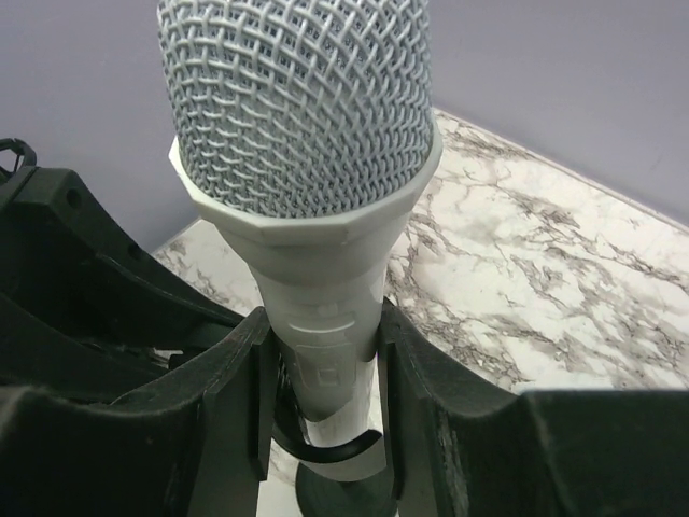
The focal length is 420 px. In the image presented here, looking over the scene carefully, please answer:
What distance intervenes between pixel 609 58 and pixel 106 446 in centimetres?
58.8

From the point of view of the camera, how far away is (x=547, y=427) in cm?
3.2

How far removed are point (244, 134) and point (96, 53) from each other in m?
0.568

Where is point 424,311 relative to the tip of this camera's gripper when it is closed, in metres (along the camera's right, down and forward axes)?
(0.102, 0.044, 0.377)

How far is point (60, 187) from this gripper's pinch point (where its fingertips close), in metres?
0.110

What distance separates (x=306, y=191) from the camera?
2.67 inches

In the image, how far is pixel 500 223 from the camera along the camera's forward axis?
577 mm

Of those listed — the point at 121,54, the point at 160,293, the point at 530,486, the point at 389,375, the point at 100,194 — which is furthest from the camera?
the point at 100,194

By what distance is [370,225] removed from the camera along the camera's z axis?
0.244 feet

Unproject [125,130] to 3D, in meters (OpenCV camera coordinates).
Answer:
(-0.302, -0.177, 0.570)

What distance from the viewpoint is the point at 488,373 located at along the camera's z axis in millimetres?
472

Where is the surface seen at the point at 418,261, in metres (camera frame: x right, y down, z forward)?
(0.095, 0.000, 0.568)

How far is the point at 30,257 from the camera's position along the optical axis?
155 mm

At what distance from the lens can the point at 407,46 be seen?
0.063 metres

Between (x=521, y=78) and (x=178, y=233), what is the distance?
0.581m

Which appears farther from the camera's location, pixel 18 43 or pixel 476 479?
pixel 18 43

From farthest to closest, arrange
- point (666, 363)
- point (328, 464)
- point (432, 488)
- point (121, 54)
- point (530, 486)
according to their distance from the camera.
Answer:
point (121, 54) > point (666, 363) > point (328, 464) > point (432, 488) > point (530, 486)

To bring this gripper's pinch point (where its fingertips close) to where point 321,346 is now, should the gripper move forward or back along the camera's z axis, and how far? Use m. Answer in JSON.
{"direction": "back", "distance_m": 0.036}

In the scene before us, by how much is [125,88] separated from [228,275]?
0.915ft

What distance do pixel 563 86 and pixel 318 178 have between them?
1.920 feet

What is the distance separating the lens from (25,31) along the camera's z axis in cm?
44.8

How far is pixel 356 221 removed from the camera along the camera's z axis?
7.1cm

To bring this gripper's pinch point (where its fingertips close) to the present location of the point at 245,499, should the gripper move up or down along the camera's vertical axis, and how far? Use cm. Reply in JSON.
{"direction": "down", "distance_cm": 3.2}

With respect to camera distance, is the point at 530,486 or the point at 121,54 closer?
the point at 530,486

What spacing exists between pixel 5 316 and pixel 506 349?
18.29 inches

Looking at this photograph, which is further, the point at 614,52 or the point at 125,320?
the point at 614,52

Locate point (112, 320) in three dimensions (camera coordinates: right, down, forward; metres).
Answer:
(-0.109, 0.027, 0.194)
